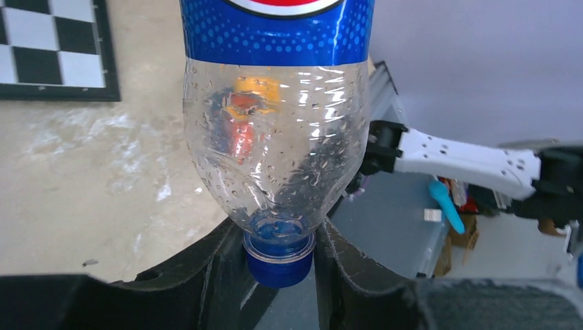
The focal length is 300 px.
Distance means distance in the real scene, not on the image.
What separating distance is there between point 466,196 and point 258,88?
109.4 cm

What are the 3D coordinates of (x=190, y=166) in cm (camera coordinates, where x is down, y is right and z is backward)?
(-0.1, -14.8, -41.2)

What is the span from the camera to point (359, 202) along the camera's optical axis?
65.3cm

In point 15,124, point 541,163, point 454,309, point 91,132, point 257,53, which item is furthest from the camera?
point 541,163

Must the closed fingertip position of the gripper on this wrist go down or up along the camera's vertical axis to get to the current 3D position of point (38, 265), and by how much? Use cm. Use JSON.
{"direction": "down", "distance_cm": 7.7}

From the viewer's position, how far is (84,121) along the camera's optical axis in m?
0.331

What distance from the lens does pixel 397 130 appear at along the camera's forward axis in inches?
19.64

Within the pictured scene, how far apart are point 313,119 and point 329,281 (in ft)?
0.150

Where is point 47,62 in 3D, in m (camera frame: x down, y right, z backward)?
(-0.106, -0.251, -0.295)

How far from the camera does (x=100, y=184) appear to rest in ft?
1.115

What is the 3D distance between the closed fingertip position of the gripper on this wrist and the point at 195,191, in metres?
0.300

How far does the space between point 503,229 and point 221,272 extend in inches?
115.69

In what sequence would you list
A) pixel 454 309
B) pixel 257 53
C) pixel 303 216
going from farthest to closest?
pixel 303 216
pixel 257 53
pixel 454 309

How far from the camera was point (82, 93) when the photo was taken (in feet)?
1.029

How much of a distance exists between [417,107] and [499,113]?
18.5cm

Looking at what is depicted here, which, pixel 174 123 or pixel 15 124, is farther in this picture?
pixel 174 123

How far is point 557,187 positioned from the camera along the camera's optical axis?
0.408 m

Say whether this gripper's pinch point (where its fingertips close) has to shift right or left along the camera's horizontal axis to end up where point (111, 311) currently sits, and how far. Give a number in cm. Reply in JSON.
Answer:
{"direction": "left", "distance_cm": 1.7}

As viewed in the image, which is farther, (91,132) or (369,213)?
(369,213)

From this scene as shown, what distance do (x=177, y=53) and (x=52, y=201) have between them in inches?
9.27

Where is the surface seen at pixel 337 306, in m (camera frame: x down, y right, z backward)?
(0.033, 0.010, -0.070)

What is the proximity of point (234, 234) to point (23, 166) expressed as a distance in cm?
31.7

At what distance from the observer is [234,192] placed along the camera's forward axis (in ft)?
0.277

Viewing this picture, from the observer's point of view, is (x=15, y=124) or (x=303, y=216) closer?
(x=303, y=216)

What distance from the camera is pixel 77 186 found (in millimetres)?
325

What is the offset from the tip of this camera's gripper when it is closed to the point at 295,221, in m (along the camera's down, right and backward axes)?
(-0.008, 0.008, 0.056)

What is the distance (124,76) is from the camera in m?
0.359
